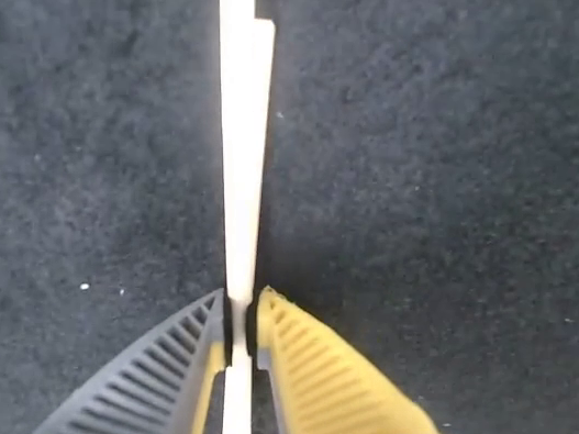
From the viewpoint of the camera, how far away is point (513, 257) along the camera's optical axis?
5.26 inches

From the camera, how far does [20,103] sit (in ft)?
0.349

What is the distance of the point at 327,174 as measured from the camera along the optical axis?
4.68 inches

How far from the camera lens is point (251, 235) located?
12.4cm

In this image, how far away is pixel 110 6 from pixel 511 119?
0.089 meters

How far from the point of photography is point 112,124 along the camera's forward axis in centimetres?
10.9

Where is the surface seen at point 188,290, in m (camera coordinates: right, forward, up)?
(-0.027, 0.131, -0.020)

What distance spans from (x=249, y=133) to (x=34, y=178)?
0.168 feet

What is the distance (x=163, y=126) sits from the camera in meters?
0.109

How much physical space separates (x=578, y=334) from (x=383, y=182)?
0.250 ft

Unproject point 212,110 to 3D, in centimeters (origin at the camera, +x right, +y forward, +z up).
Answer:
(-1.7, 10.9, 2.3)

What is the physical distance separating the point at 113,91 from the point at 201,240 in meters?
0.040

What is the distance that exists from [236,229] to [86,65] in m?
0.049

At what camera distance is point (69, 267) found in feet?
0.410

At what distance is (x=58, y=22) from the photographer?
9.9 centimetres

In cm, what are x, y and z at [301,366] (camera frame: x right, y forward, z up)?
(0.2, 10.1, -3.0)

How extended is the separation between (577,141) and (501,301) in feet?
0.152

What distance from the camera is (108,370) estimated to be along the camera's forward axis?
0.309 feet
